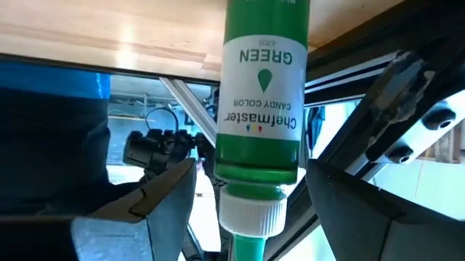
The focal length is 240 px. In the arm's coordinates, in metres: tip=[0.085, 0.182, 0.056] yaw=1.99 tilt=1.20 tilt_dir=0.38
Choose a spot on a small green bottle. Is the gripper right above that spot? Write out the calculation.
Small green bottle: pixel (260, 112)
Where the gripper would land: (268, 10)
Error right in the image ≈ -0.003 m
Error up in the image ≈ 0.025 m (measured in the arm's xy plane; from this camera angle, the point appears below the landing spot)
Image right, in the arm's axes = (cos(yaw), sin(yaw)) = (cos(1.99), sin(1.99)) = (-0.407, 0.913)
Image up, in the arm's axes = (-sin(yaw), cos(yaw)) = (-0.913, -0.407)
Move = error right × image right + error up × image up = -0.003 × (-0.407, 0.913) + 0.025 × (-0.913, -0.407) = (-0.022, -0.013) m
Goal = tip + move = (0.085, 0.182) + (-0.022, -0.013) = (0.063, 0.169) m
Length of the move = √((-0.022)² + (-0.013)²) = 0.026 m
Lined up (within 0.02 m)? 0.026 ≥ 0.02, so no
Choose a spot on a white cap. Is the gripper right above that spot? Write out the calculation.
White cap: pixel (252, 217)
Where the gripper would land: (268, 10)
Error right in the image ≈ -0.002 m
Error up in the image ≈ 0.023 m (measured in the arm's xy plane; from this camera angle, the point appears below the landing spot)
Image right, in the arm's axes = (cos(yaw), sin(yaw)) = (cos(1.99), sin(1.99)) = (-0.407, 0.913)
Image up, in the arm's axes = (-sin(yaw), cos(yaw)) = (-0.913, -0.407)
Move = error right × image right + error up × image up = -0.002 × (-0.407, 0.913) + 0.023 × (-0.913, -0.407) = (-0.020, -0.011) m
Goal = tip + move = (0.085, 0.182) + (-0.020, -0.011) = (0.065, 0.171) m
Length of the move = √((-0.020)² + (-0.011)²) = 0.023 m
Lined up (within 0.02 m)? 0.023 ≥ 0.02, so no
